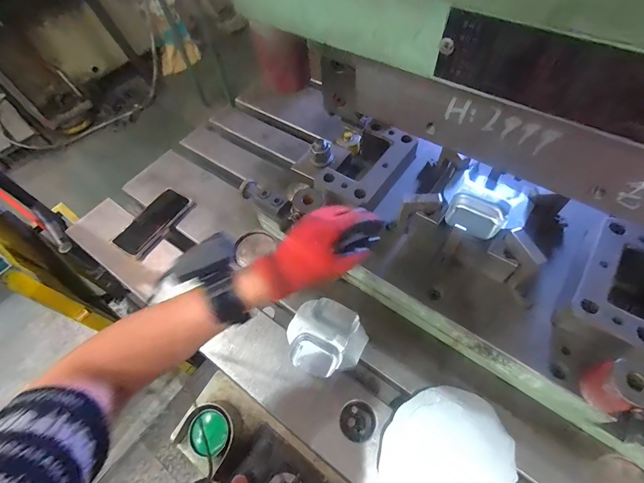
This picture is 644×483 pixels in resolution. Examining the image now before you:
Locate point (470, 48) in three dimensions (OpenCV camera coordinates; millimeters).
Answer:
(86, -111, 187)

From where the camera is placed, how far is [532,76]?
0.589 ft

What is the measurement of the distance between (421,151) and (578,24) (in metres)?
0.470

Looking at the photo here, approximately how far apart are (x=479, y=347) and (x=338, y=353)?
0.198 meters

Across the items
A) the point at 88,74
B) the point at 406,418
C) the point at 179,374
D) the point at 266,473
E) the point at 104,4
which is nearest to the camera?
the point at 406,418

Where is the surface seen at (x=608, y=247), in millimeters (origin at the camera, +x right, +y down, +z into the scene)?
(391, 8, 443)

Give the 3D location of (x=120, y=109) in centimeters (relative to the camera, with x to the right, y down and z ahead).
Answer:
(-147.0, -96.1, 238.5)

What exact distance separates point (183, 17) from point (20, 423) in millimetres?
2630

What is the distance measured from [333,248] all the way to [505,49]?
0.239m

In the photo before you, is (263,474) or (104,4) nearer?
(263,474)

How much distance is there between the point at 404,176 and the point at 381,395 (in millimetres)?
379

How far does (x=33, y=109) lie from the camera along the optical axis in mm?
2003

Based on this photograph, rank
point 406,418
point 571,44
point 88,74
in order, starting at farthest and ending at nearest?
point 88,74, point 406,418, point 571,44

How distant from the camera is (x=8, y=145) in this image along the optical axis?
209.1 cm

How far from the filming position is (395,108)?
0.292 m

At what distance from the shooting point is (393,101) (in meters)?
0.288

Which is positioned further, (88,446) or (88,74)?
(88,74)

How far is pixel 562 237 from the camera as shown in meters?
0.508

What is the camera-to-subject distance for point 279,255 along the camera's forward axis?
14.16 inches

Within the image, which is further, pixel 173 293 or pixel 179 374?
pixel 179 374

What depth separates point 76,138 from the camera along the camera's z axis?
215.7 centimetres

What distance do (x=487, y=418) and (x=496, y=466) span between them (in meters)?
0.053

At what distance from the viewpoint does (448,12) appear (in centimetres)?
18.1
